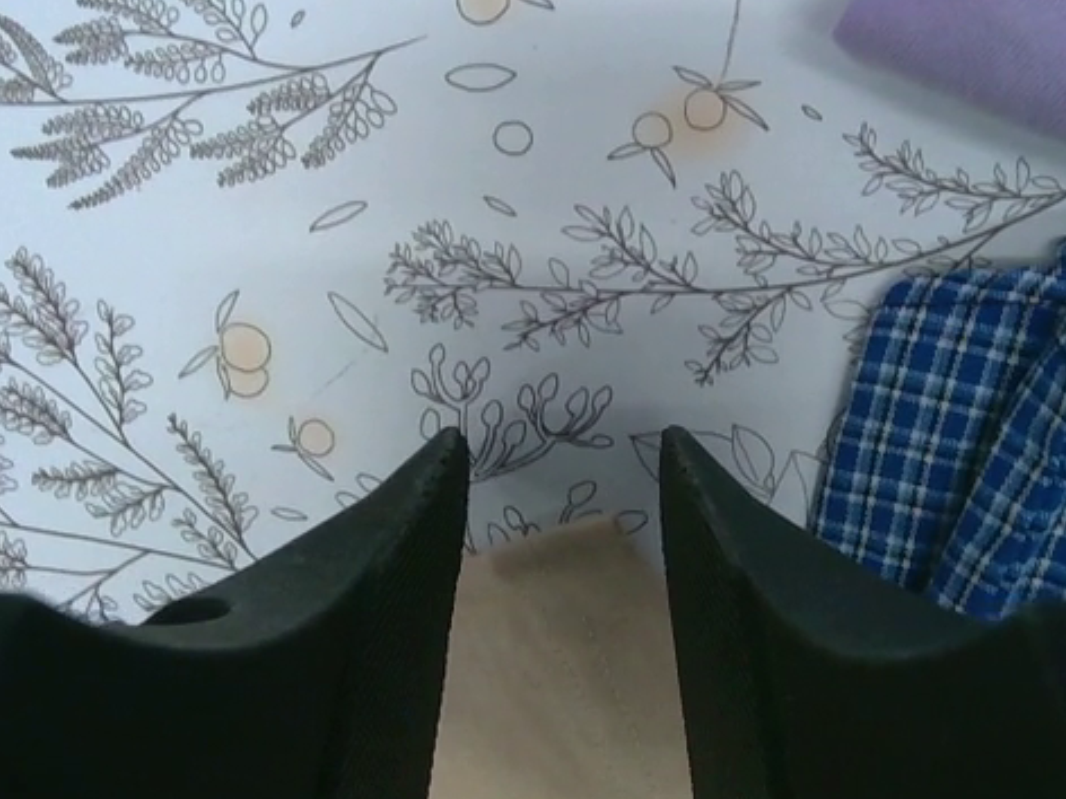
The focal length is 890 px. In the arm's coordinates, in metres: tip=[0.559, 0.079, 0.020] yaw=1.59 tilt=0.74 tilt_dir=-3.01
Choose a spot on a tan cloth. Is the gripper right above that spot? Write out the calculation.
Tan cloth: pixel (561, 764)
Spot straight below the gripper: (565, 438)
Gap right in the picture ≈ -0.001 m
Gap up in the picture ≈ -0.063 m
Picture right, in the arm's axes = (cos(yaw), sin(yaw)) = (cos(1.59), sin(1.59)) = (-0.019, 1.000)
Picture up, in the arm's axes = (-sin(yaw), cos(yaw)) = (-1.000, -0.019)
Move = gap right × picture right + gap up × picture up = -0.001 × (-0.019, 1.000) + (-0.063) × (-1.000, -0.019) = (0.063, 0.000) m
Target = tip + move = (0.559, 0.079) + (0.063, 0.000) = (0.622, 0.079) m
Length of the move = √(0.063² + 0.000²) = 0.063 m
Lined up (within 0.02 m)? 0.063 ≥ 0.02, so no
